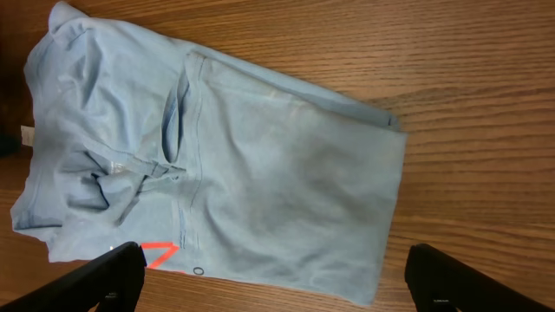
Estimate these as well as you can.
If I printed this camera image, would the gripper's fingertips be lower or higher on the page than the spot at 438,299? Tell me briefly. In the camera image, the gripper's fingertips appear higher than the spot at 438,299.
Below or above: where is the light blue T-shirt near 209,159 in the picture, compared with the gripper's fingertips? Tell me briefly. In the picture, the light blue T-shirt near 209,159 is above the gripper's fingertips.
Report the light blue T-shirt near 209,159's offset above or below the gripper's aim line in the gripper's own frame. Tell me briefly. It's 6.4 cm down in the gripper's frame.
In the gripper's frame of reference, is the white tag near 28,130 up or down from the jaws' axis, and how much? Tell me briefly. It's 5.6 cm down in the gripper's frame.
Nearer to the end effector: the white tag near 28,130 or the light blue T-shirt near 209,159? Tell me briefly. Go with the light blue T-shirt.
